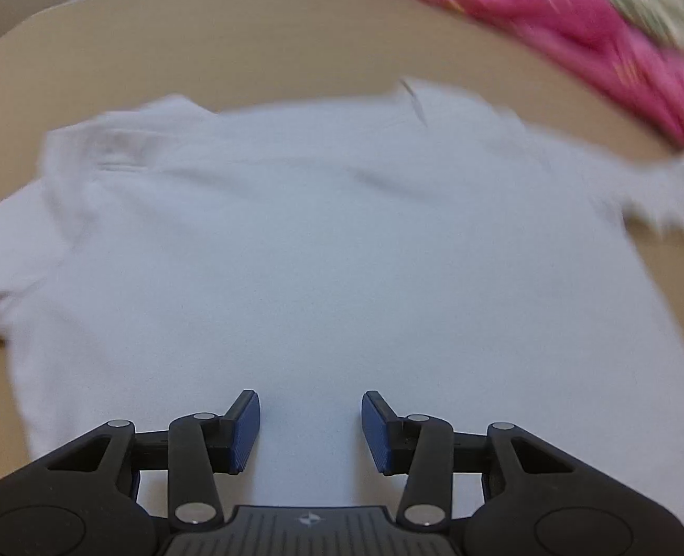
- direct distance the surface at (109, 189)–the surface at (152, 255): 7.3 centimeters
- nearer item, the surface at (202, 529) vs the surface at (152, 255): the surface at (202, 529)
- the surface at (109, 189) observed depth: 22.0 centimeters
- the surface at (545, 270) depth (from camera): 23.4 centimeters
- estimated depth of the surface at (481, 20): 83.6 centimeters
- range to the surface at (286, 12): 58.8 centimeters
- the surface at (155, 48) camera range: 43.4 centimeters
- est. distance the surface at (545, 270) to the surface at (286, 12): 63.3 centimeters
